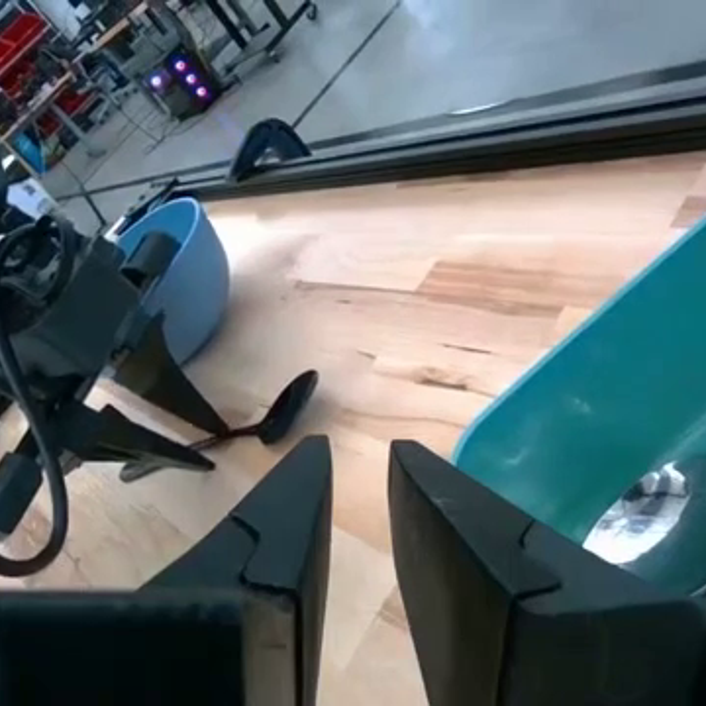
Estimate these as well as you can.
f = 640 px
Suppose a grasp at the current spot misses the silver spoon at <675, 528>. Seen from the camera, which side of the silver spoon at <675, 528> did the empty grasp land on, right or left?
Answer:
Left
Using pixel coordinates with the origin at the top-left corner, does the silver spoon at <675, 528> have a larger x value than the dark utensil at <273, 428>?
Answer:
Yes
To focus on the silver spoon at <675, 528> instead of the dark utensil at <273, 428>, should a photographer set the lens nearer or farther?
Answer:
Nearer
If the two objects were actually the same size, which would look bigger in the image, the silver spoon at <675, 528> or the dark utensil at <273, 428>?
Answer:
The silver spoon
If air were blown at the teal bin at <630, 403> from the photo's middle outward, which way would the teal bin at <630, 403> be pushed, right or left?
Answer:
Right
